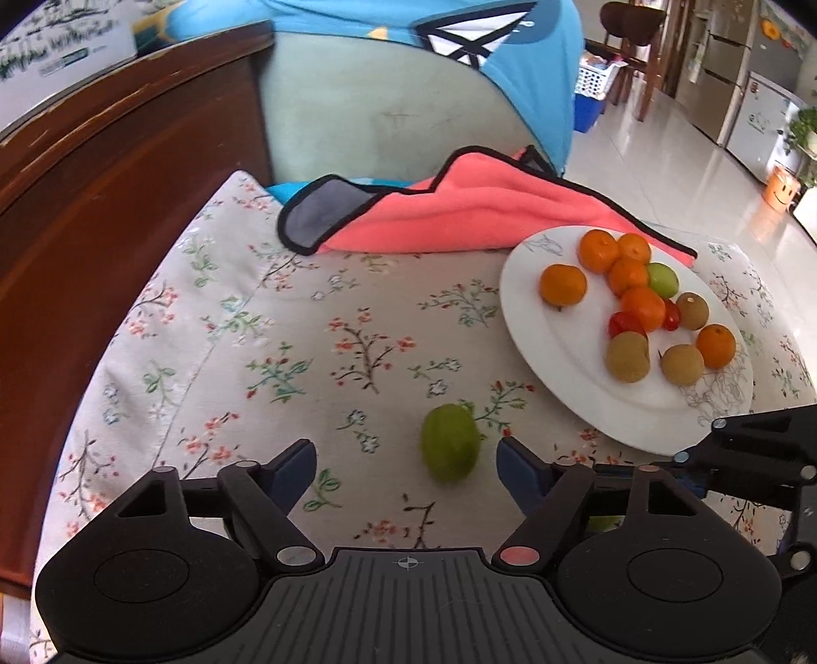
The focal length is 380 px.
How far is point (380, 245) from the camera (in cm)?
27.2
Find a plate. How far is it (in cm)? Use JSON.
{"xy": [653, 416], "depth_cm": 18.5}
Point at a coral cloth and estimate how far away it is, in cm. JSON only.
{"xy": [486, 199], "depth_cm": 27.4}
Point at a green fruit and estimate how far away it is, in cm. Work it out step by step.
Position in the image: (449, 439)
Edge pixels: (450, 403), (450, 481)
Size in the image = 481 − 403 = 78 px
Real size ≈ 3.6 cm
Depth = focal length × real size / size in the image = 380 × 3.6 / 78 = 17.5 cm
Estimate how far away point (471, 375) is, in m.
0.211
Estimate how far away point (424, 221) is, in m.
0.269
